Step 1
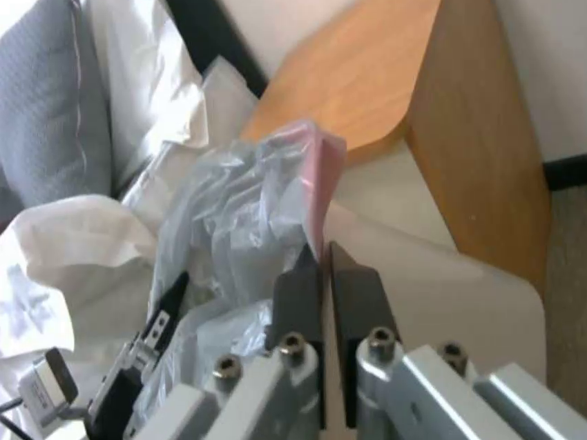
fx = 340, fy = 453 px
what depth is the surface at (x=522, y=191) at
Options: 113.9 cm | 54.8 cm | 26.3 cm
54.8 cm
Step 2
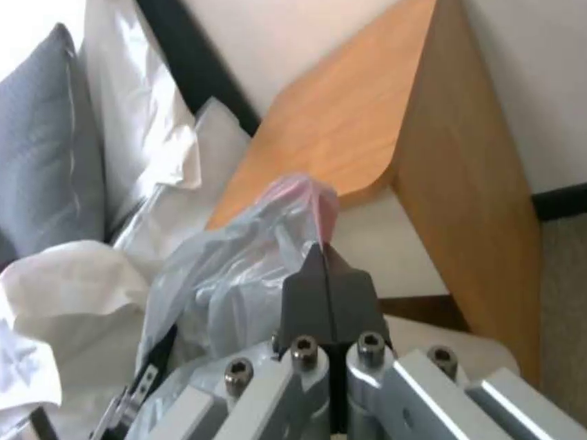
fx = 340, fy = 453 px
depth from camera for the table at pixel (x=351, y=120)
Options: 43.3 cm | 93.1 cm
43.3 cm
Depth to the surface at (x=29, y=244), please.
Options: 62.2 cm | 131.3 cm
62.2 cm
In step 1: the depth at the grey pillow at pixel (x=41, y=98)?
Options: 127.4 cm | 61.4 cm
61.4 cm
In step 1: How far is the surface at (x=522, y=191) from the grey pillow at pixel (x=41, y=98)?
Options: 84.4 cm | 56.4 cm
84.4 cm
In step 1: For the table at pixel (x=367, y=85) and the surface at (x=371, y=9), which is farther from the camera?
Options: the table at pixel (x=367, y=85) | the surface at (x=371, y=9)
the surface at (x=371, y=9)
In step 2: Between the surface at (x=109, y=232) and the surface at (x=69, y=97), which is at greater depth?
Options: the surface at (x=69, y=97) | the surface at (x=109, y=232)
the surface at (x=109, y=232)
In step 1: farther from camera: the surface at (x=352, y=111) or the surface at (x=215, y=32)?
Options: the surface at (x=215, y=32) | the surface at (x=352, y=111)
the surface at (x=215, y=32)
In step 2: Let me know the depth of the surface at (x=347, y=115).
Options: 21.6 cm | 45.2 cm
45.2 cm
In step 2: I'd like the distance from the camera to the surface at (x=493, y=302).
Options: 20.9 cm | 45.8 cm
45.8 cm
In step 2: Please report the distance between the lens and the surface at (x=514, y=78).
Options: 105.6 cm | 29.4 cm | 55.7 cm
55.7 cm
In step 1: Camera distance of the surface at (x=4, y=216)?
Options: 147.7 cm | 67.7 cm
67.7 cm
